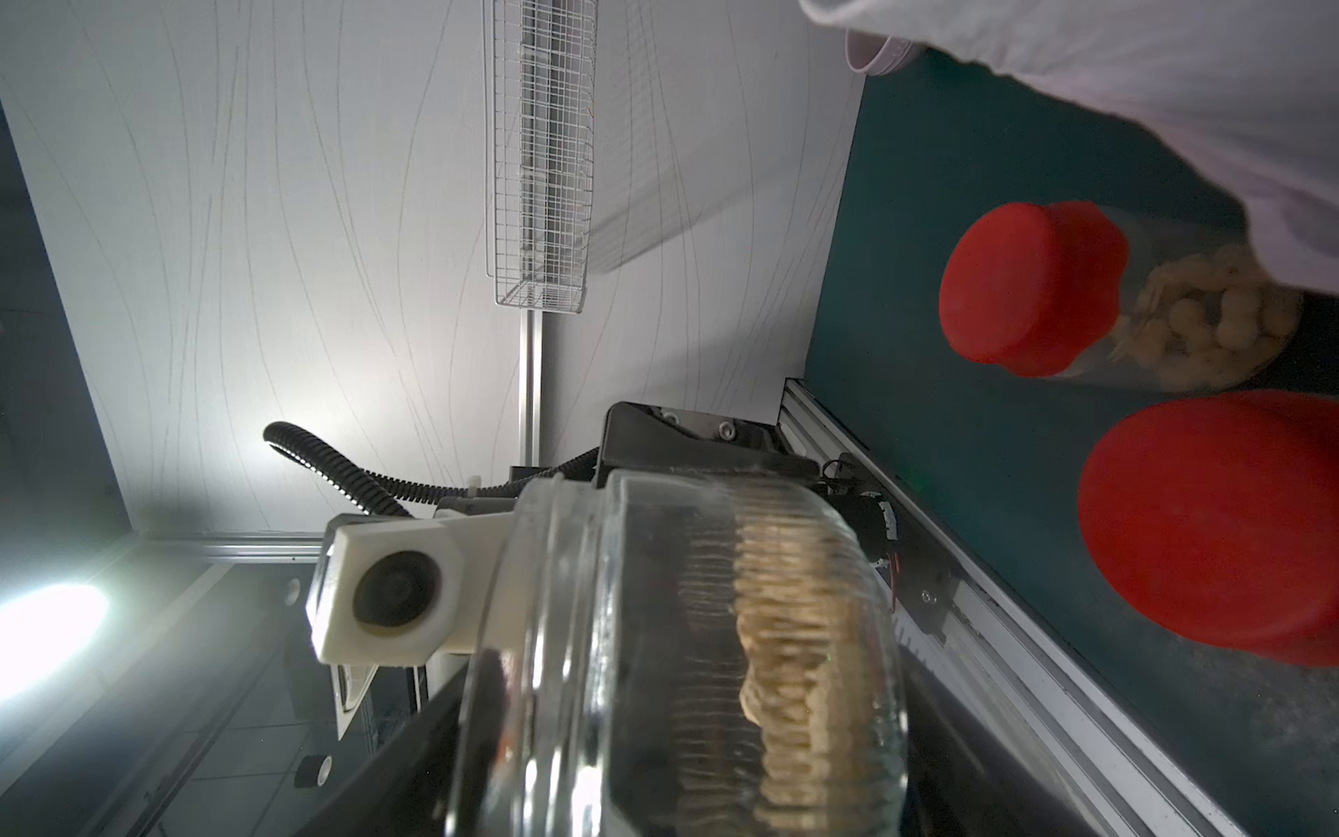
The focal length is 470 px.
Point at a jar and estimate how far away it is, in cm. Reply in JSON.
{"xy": [1085, 291], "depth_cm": 18.4}
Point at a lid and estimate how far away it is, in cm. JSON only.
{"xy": [1029, 291], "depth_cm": 19.2}
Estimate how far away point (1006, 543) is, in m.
0.34
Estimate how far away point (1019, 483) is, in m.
0.33
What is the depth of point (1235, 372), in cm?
21.4
